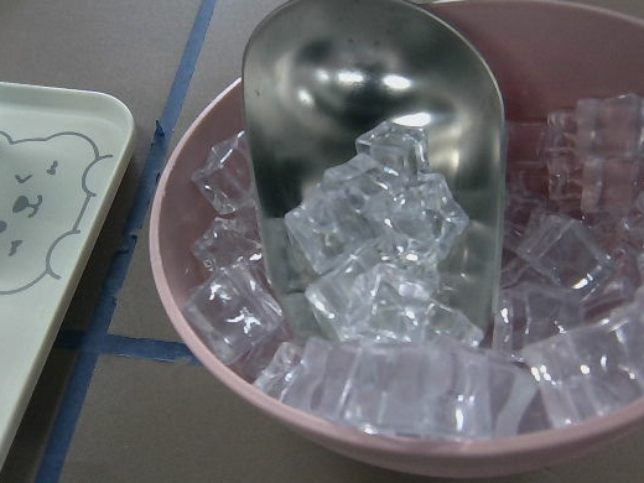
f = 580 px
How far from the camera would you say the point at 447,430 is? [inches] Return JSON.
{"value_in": 6.0}
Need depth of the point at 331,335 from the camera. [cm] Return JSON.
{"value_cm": 18.7}
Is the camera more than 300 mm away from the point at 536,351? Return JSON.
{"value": false}
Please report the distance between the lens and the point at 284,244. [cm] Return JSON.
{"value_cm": 20.3}
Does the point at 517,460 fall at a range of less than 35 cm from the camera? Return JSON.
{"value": true}
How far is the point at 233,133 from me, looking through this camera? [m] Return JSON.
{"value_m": 0.240}
